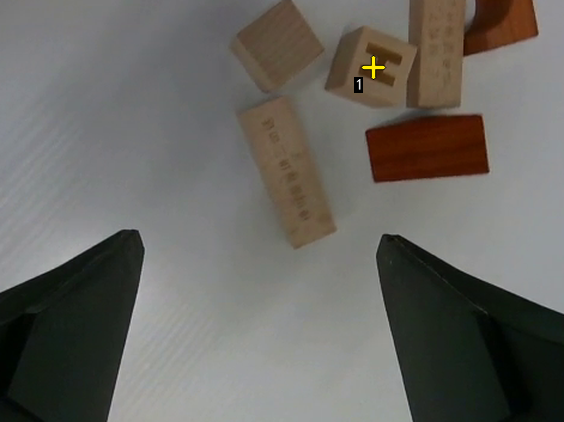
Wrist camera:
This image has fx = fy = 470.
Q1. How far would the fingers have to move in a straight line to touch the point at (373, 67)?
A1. 11.5 cm

